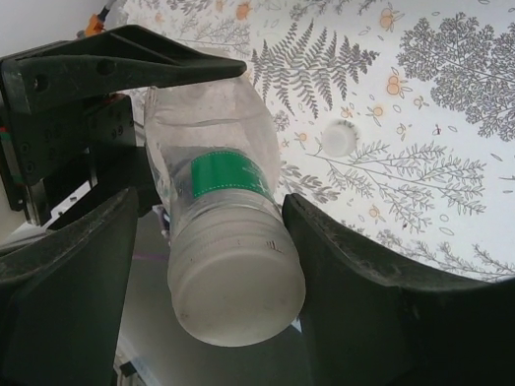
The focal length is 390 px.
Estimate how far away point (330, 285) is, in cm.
8.7
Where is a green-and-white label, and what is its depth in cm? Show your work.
Pixel: (217, 169)
Edges: (192, 174), (263, 175)
Apparent size = √((263 - 192)² + (175 - 174)²) = 71 px
True size ≈ 2.7 cm
Distance from the camera = focal length · true size / apparent size = 390 · 2.7 / 71 = 14.8 cm
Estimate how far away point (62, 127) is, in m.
0.201
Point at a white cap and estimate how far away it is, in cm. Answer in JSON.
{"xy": [236, 283], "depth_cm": 10.5}
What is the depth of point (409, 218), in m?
0.344
